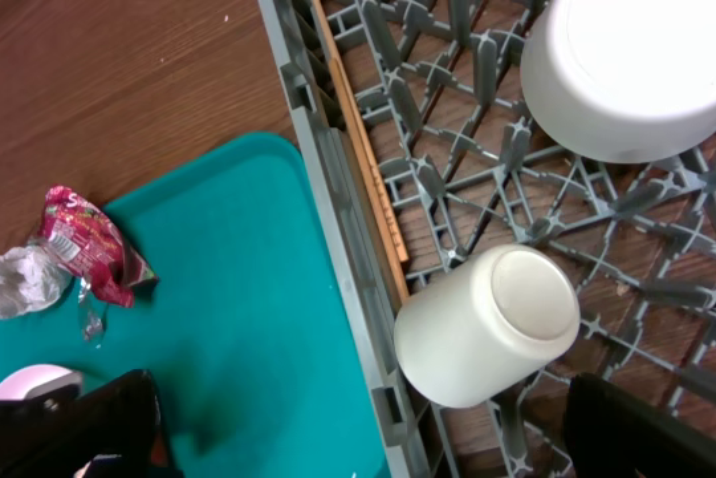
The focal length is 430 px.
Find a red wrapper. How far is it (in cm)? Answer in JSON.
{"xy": [85, 246], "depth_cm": 37.8}
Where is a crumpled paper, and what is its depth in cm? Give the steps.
Pixel: (4, 282)
Endpoints: (7, 251), (22, 315)
Span in the image = √((22 − 7)² + (315 − 251)²) = 66 px
True span ≈ 5.9 cm
Distance = focal length × true span ÷ span in the image = 430 × 5.9 ÷ 66 = 38.4 cm
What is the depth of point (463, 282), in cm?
20.3
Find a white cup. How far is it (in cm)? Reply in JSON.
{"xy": [483, 325], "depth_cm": 19.1}
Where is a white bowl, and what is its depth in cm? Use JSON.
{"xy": [643, 67], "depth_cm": 20.4}
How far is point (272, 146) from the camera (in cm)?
35.7
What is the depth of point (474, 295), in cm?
19.5
